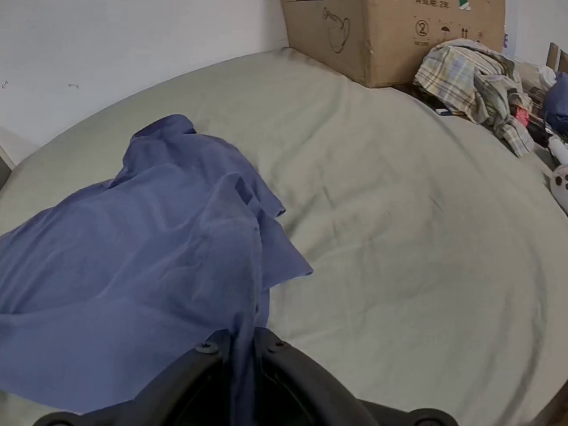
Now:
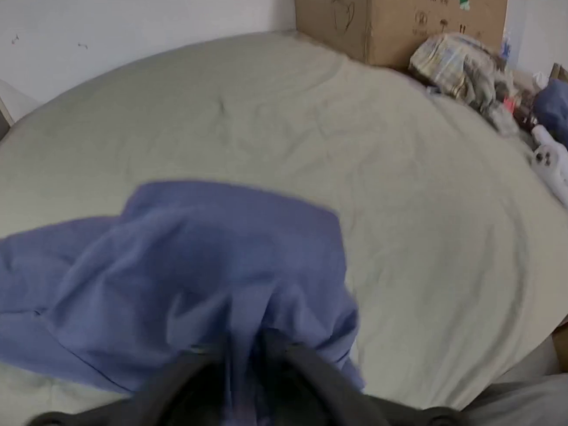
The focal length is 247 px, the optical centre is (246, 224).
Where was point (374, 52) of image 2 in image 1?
[376, 71]
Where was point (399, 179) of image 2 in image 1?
[416, 251]
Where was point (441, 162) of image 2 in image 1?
[459, 216]
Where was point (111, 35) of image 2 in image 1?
[101, 72]
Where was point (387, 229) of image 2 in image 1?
[401, 321]
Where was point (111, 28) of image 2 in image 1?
[100, 64]
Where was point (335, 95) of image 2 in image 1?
[340, 137]
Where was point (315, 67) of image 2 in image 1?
[314, 97]
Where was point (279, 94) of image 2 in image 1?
[278, 141]
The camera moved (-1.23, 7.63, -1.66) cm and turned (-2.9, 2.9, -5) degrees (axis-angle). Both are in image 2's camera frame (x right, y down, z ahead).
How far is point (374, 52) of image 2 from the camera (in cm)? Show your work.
In image 1: (376, 71)
Lens distortion: too large to triangulate
Estimated depth ≈ 43.9 cm
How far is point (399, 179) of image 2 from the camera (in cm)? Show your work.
In image 1: (416, 251)
Lens distortion: too large to triangulate
Estimated depth ≈ 22.6 cm
